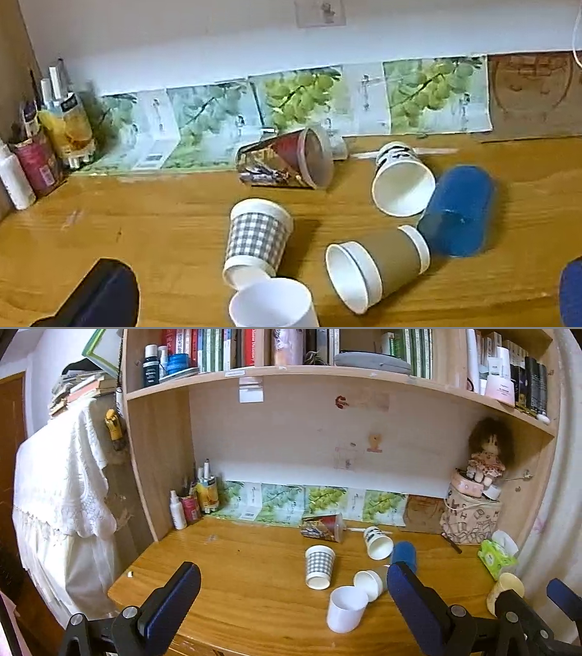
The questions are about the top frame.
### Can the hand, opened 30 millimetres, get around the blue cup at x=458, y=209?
no

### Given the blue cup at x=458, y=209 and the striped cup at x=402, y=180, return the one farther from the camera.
the striped cup

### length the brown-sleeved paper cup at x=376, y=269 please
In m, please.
0.100 metres

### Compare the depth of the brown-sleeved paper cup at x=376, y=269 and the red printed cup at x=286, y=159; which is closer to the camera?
the brown-sleeved paper cup

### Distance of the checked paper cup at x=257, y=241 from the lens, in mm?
495 millimetres

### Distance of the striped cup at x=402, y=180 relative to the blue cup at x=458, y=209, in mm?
107 millimetres

